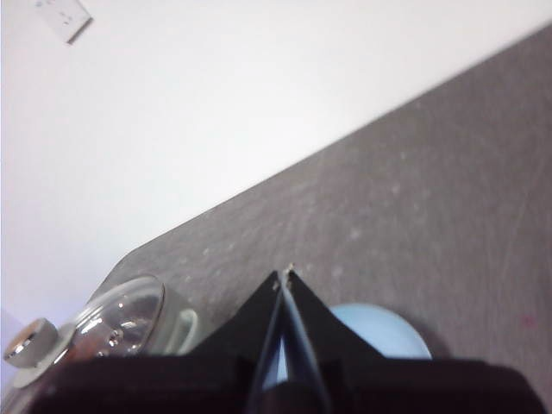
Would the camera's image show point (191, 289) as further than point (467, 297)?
Yes

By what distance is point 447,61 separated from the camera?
2.282 ft

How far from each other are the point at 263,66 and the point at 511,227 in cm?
54.7

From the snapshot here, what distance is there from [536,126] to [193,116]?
633 millimetres

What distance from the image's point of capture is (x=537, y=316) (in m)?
0.296

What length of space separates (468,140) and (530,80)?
5.01 inches

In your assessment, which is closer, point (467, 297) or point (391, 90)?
point (467, 297)

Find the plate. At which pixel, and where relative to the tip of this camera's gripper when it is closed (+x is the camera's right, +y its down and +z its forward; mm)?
(379, 331), offset (89, 90, 226)

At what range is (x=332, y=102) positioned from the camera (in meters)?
0.772

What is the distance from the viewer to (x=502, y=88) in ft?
1.866

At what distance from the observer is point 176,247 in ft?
2.983

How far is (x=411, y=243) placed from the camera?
438 millimetres

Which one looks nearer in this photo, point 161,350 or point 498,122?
point 161,350

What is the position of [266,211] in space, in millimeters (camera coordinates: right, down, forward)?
(-33, 11, 750)

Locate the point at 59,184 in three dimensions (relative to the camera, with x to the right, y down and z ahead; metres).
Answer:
(-0.577, -0.056, 1.012)

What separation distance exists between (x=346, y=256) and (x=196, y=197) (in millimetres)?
566

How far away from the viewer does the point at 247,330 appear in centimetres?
8.8

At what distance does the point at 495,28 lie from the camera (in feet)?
2.142
